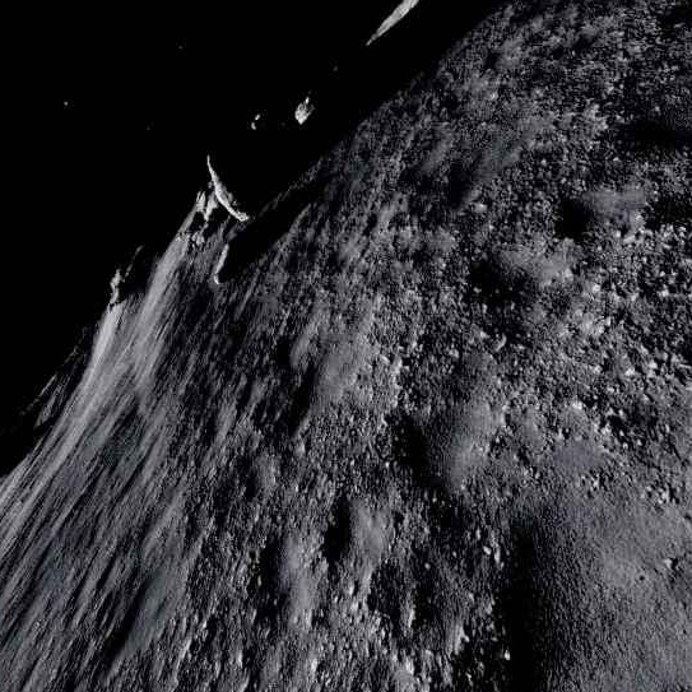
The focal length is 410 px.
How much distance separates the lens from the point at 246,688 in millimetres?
3630

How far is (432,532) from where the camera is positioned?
3.38 m

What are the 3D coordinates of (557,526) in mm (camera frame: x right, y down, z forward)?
(1428, 1233, 2779)

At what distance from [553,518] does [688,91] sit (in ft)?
15.5

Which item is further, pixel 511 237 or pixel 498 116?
pixel 498 116

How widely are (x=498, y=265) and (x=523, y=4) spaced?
25.0ft

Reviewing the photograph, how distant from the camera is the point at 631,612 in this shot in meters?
2.26

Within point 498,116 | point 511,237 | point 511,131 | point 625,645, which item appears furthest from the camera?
point 498,116

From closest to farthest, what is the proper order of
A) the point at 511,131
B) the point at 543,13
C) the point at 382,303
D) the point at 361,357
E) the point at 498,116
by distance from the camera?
the point at 361,357 → the point at 382,303 → the point at 511,131 → the point at 498,116 → the point at 543,13

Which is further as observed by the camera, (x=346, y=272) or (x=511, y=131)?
(x=346, y=272)

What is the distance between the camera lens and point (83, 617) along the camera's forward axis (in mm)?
6729

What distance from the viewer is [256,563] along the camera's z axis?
4.59 m

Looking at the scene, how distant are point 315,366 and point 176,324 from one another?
9.91m

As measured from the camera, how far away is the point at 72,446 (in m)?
16.2

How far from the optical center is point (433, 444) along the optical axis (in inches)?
155

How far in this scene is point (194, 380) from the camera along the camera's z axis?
33.4ft

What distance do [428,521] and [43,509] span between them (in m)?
15.3

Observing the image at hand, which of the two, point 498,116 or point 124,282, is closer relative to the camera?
point 498,116

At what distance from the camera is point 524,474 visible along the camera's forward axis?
3163 millimetres

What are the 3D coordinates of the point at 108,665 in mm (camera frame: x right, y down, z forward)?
(-3308, 4457, 5334)

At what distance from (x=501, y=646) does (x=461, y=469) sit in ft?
4.31

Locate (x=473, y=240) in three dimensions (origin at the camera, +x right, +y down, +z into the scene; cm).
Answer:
(165, -137, 547)

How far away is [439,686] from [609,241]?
401 cm
